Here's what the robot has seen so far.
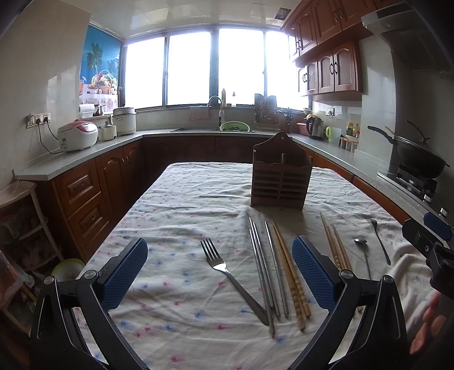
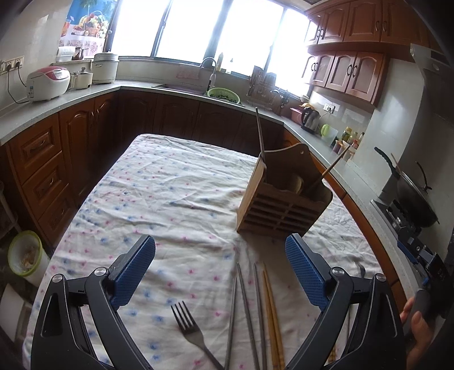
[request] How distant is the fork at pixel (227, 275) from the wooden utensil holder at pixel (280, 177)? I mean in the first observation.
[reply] About 257mm.
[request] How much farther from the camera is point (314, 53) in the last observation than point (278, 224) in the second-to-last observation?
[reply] 890mm.
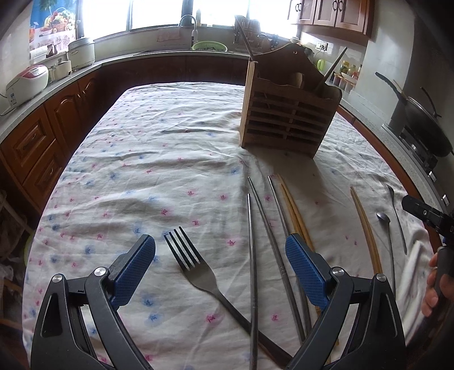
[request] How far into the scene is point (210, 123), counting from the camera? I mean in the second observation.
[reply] About 1361mm.
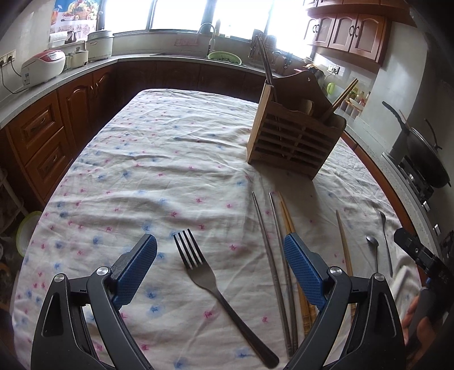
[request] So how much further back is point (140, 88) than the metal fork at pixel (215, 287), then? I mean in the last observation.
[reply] About 1045mm.
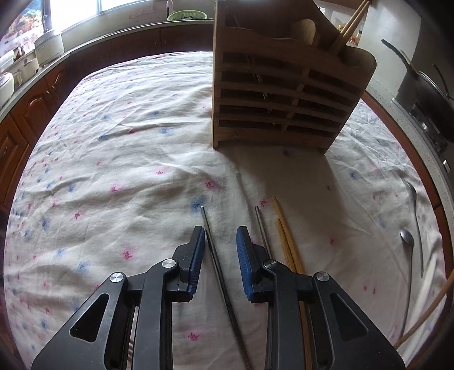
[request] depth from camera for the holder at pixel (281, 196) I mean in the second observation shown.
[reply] About 276mm.
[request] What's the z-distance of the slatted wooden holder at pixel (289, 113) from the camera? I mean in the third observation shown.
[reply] About 231mm.
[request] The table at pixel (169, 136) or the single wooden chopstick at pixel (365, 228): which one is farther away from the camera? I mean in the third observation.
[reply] The table.
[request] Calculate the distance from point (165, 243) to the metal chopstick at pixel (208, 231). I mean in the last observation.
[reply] About 33mm.
